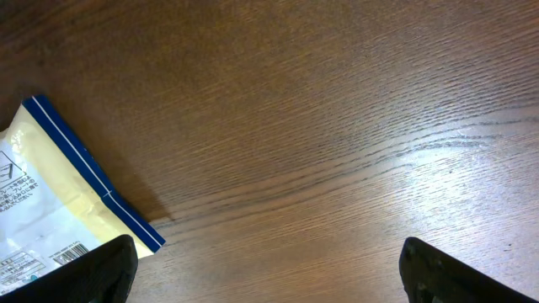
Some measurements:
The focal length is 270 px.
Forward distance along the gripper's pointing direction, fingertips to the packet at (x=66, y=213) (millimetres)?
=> 95 mm
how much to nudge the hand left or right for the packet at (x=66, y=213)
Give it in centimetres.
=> 15.4 cm left
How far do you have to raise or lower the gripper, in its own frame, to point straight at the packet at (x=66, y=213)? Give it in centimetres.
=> 5.8 cm down
